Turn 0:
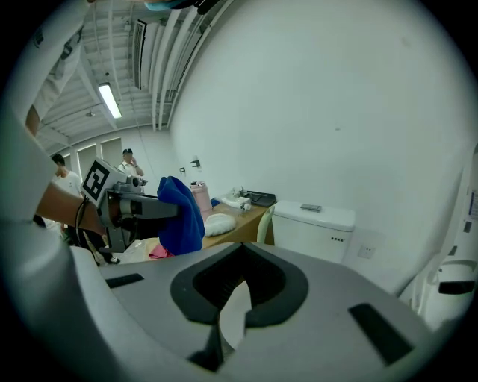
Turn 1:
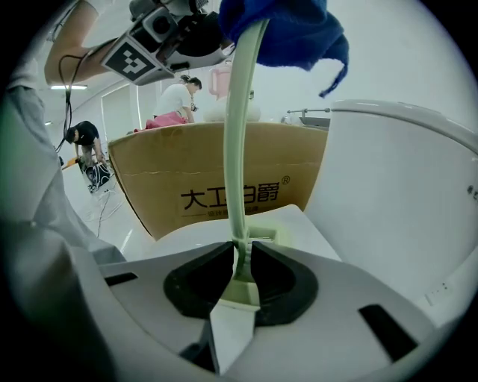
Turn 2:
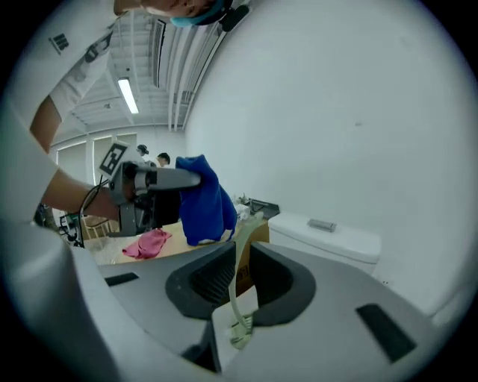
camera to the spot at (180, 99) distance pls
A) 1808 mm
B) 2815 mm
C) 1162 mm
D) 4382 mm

A) 1808 mm

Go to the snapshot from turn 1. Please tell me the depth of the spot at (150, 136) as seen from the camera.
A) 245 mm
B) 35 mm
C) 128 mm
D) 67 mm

A) 245 mm

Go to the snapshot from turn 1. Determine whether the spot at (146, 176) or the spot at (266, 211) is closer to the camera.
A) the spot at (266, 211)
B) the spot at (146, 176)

B) the spot at (146, 176)

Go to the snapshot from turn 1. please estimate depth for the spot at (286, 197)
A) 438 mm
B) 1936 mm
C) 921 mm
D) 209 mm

A) 438 mm

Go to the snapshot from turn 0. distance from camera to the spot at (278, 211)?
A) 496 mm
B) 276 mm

A) 496 mm

